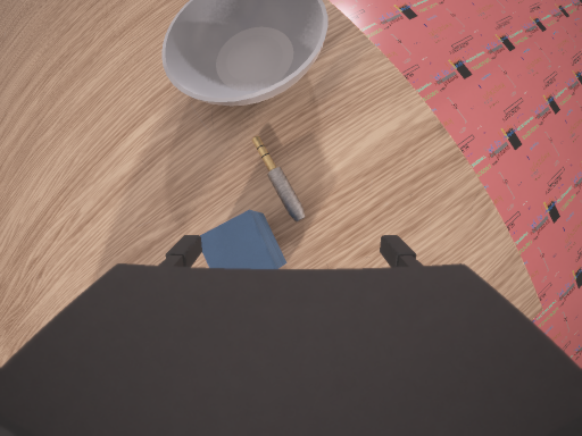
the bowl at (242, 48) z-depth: 21.9 cm.
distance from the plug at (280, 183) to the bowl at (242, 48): 12.5 cm.
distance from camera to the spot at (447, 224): 19.5 cm.
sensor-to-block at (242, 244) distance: 17.5 cm.
